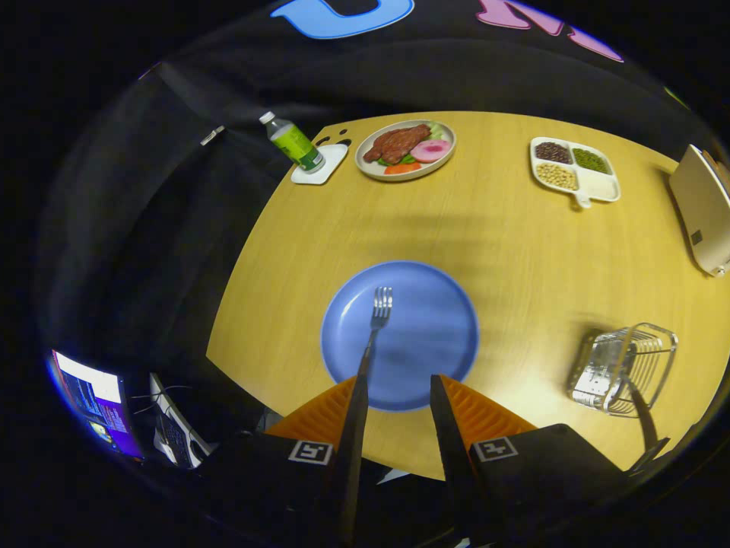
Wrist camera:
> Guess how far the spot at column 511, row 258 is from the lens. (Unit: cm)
28.8 centimeters
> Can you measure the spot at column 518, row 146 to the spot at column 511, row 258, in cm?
29.0 centimeters
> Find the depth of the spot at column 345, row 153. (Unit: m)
0.538 meters
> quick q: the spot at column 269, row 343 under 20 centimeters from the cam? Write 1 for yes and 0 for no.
0
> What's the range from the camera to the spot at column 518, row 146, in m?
0.356 meters
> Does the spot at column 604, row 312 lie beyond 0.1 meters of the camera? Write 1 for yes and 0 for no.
1
